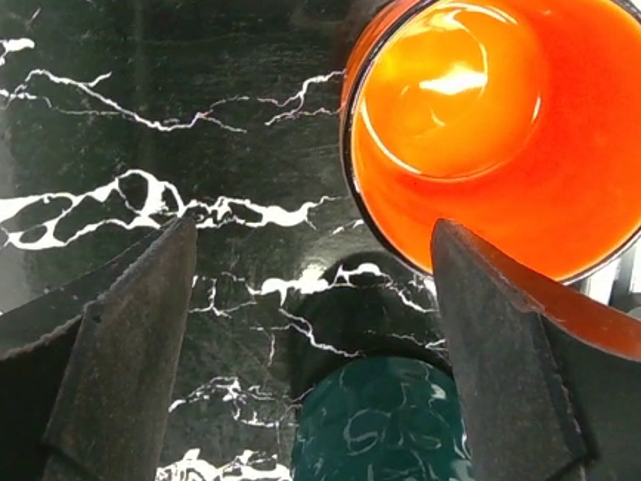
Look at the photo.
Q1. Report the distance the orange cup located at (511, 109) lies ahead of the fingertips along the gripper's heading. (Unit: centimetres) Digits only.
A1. 7.9

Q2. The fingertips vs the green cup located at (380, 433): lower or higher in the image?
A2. Higher.

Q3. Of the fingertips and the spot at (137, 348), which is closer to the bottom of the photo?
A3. The spot at (137, 348).

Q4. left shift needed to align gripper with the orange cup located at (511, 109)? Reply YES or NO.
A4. NO.

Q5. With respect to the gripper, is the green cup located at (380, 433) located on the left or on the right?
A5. right

